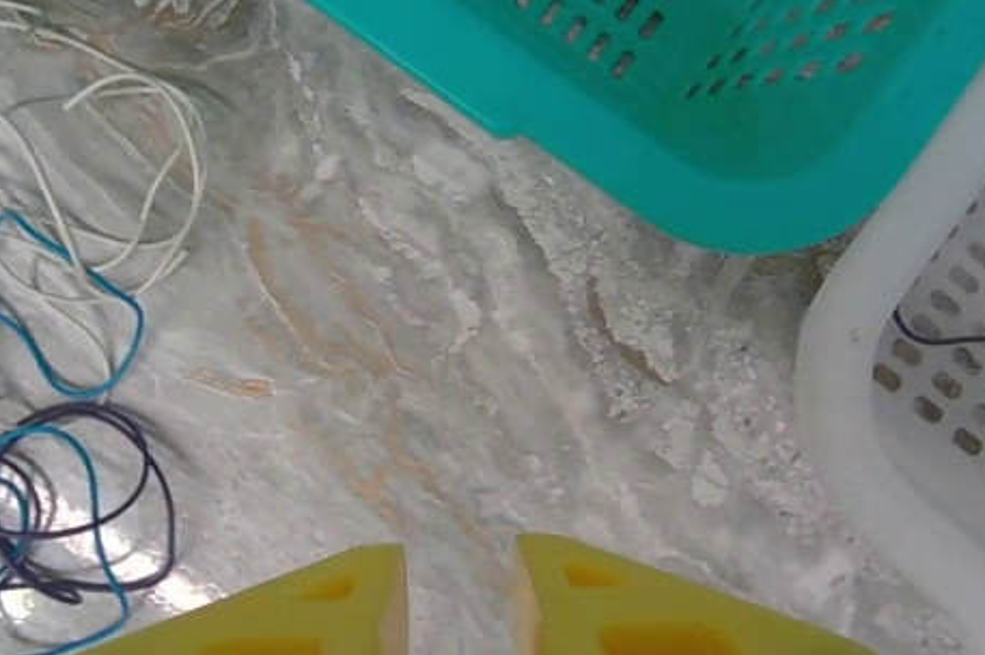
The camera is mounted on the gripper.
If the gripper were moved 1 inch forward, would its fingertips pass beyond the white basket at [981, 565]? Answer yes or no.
no
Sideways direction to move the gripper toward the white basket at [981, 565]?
right
